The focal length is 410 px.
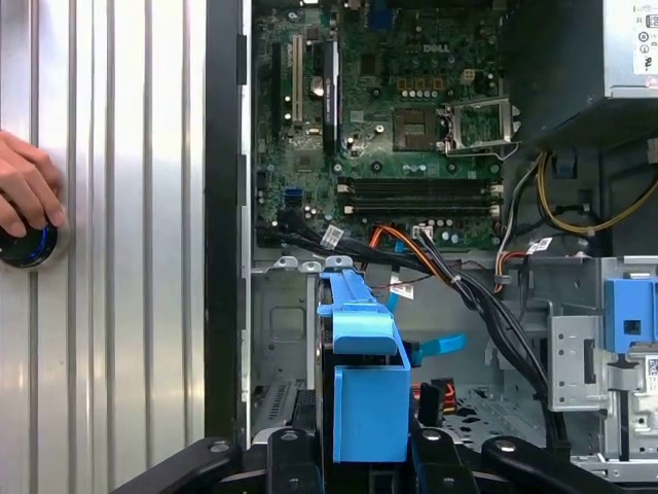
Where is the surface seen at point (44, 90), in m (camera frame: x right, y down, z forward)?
(-0.298, -0.171, 0.426)

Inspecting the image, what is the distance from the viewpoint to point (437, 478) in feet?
0.296

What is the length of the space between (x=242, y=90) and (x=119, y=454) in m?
0.384

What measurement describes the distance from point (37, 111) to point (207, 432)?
391mm

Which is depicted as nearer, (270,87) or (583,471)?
(583,471)

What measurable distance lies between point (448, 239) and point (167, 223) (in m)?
0.287

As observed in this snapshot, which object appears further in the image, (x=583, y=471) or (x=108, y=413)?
(x=108, y=413)

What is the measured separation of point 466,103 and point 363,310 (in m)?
0.340

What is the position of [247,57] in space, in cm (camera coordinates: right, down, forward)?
(-5.0, -12.2, 25.4)

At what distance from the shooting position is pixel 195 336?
0.419 meters

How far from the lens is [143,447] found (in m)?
0.416

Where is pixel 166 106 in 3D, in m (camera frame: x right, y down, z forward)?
(-0.169, -0.152, 0.426)

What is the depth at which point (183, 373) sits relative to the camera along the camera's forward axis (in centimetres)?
41.9

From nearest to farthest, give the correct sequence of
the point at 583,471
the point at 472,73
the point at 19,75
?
the point at 583,471, the point at 472,73, the point at 19,75

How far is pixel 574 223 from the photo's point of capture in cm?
41.4

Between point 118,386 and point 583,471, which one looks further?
point 118,386

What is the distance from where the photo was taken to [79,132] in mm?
425

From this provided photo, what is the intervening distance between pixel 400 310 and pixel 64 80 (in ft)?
1.403

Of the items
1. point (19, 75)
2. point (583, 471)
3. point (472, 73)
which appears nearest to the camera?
point (583, 471)

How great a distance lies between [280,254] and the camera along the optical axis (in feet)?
1.344

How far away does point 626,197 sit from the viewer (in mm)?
381

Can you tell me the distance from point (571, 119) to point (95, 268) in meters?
0.456

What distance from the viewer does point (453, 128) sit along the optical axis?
39.9cm
